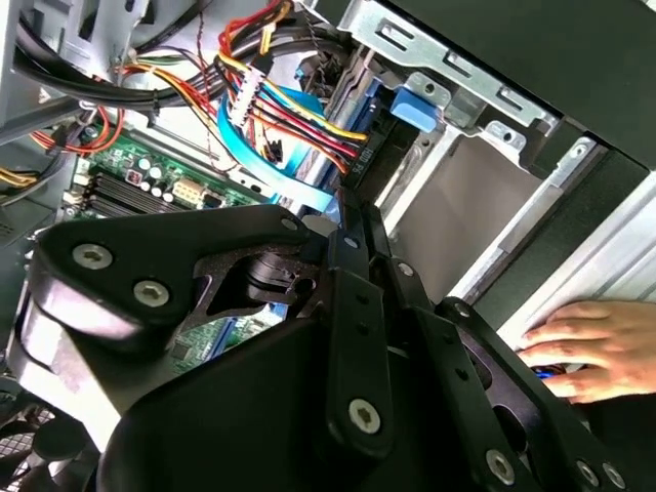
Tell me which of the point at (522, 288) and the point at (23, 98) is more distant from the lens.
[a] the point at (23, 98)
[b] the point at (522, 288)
[a] the point at (23, 98)
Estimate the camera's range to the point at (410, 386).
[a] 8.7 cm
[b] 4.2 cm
[a] 8.7 cm
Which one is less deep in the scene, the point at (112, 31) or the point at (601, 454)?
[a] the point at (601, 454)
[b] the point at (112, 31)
[a] the point at (601, 454)
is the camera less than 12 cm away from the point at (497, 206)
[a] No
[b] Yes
[a] No
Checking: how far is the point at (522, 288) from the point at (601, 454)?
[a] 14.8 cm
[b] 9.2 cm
[b] 9.2 cm
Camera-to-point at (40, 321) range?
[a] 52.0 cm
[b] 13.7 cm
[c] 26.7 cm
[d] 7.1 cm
[d] 7.1 cm
